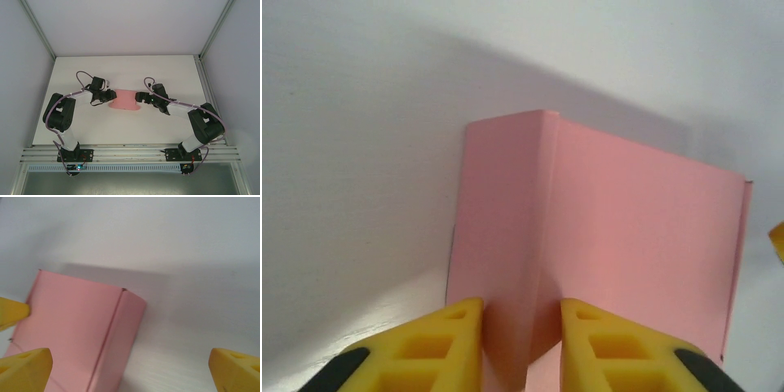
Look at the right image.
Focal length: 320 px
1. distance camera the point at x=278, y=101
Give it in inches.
3.2 inches
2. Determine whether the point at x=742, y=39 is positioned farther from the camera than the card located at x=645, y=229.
yep
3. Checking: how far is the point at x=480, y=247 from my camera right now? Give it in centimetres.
10.0 centimetres
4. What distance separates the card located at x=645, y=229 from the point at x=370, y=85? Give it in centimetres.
10.8 centimetres
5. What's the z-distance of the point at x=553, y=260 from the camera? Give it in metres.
0.091 metres
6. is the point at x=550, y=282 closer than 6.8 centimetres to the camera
nope
